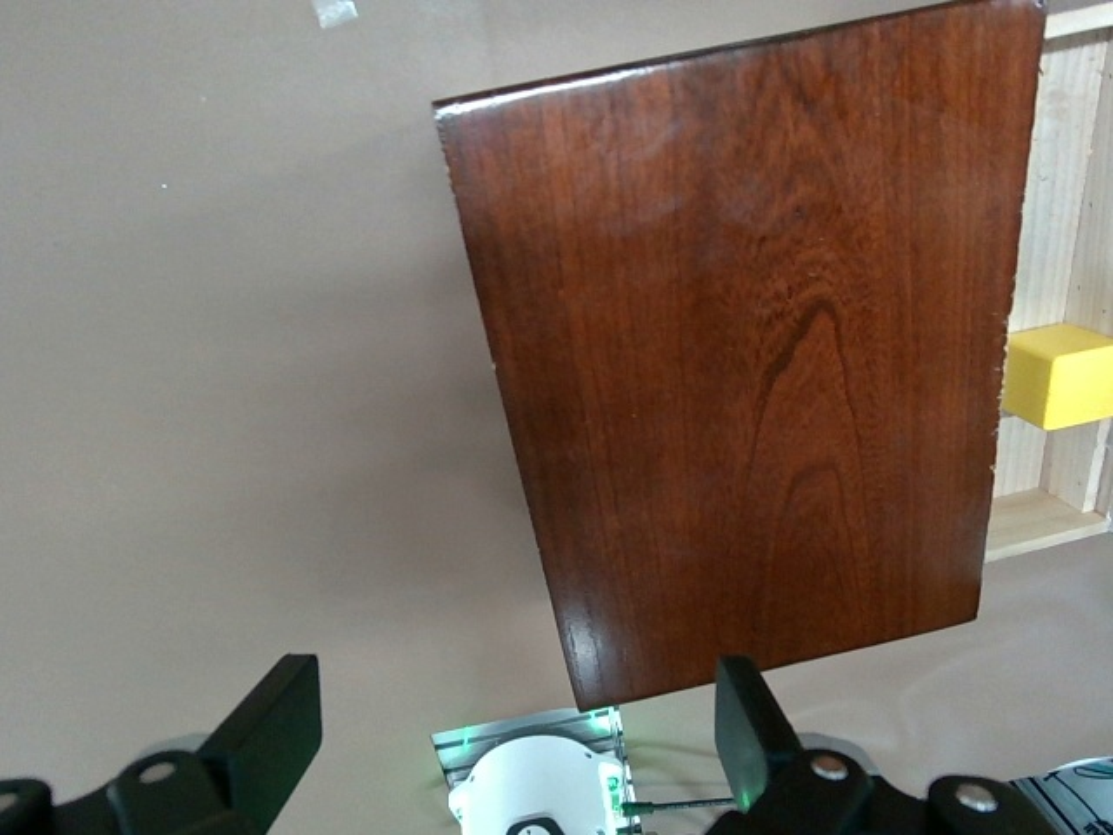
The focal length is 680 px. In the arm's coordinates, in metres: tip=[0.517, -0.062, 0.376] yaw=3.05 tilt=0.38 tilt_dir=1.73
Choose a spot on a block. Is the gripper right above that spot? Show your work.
Block: at (1061, 364)
Spot straight below the gripper: (503, 400)
Offset right in the picture ≈ 0.333 m
Offset up in the picture ≈ -0.021 m, ignoring height (the point only appears above the landing spot because of the viewpoint)
Picture right, in the arm's axes = (cos(yaw), sin(yaw)) = (cos(3.05), sin(3.05)) = (-0.996, 0.091)
Picture up, in the arm's axes = (-sin(yaw), cos(yaw)) = (-0.091, -0.996)
Move = offset right * picture right + offset up * picture up = 0.333 * (-0.996, 0.091) + (-0.021) * (-0.091, -0.996) = (-0.330, 0.051) m
Goal = tip + move = (0.517, -0.062) + (-0.330, 0.051) = (0.187, -0.011) m
Length of the move = sqrt((-0.330)^2 + 0.051^2) = 0.334 m
Lined up (within 0.02 m)? 0.334 >= 0.02, so no
